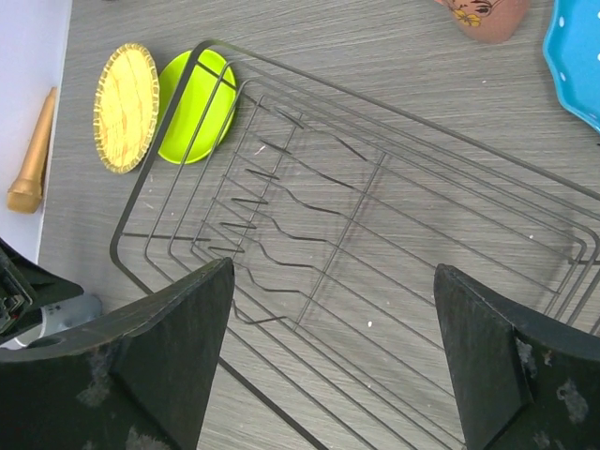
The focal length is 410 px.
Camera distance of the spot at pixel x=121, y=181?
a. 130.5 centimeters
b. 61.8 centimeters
b. 61.8 centimeters
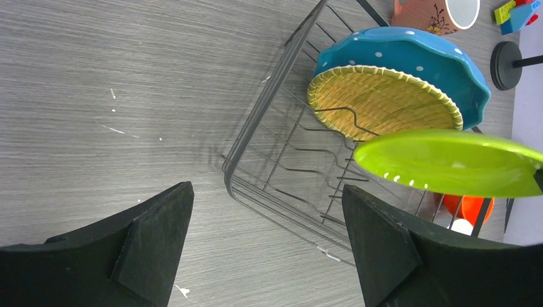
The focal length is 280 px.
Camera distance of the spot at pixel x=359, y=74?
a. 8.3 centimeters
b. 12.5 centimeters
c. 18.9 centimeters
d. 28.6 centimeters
d. 28.6 centimeters
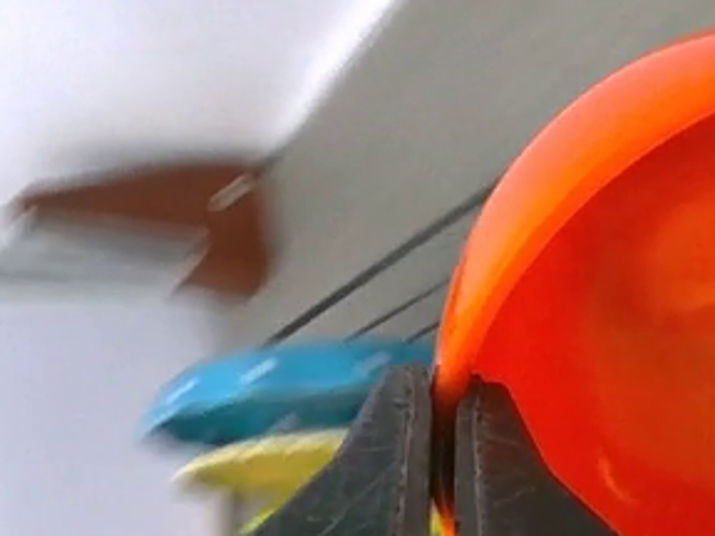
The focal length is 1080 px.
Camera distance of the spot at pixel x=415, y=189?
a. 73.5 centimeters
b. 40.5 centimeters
a. 73.5 centimeters
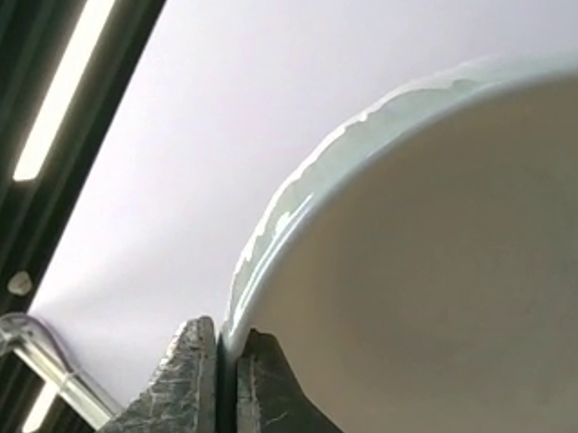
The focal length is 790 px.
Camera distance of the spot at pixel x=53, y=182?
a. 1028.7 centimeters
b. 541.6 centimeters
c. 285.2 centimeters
c. 285.2 centimeters
